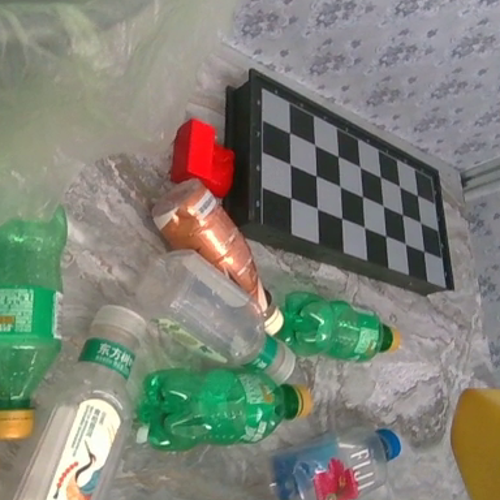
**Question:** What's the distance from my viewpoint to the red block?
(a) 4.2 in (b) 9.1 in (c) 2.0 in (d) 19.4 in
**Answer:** d

